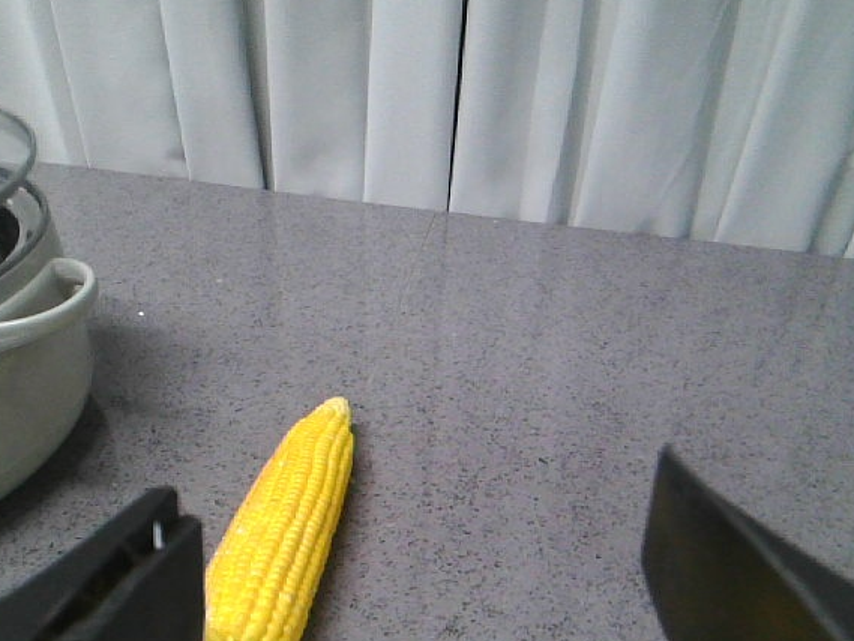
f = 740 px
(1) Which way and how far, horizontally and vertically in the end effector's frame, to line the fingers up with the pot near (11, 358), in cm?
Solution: 19.5cm left, 6.7cm down
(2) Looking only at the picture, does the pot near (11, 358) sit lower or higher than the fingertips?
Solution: higher
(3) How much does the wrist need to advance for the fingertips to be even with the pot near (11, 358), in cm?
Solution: ~23.4cm
